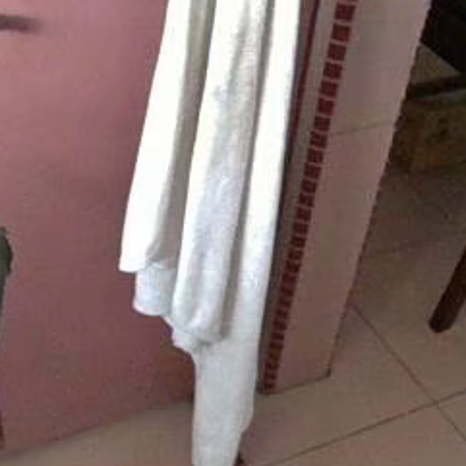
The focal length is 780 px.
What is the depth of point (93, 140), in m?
0.71
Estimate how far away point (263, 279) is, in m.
0.74
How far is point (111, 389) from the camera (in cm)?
96.1
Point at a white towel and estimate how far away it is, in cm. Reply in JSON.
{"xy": [221, 109], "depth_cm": 61.7}
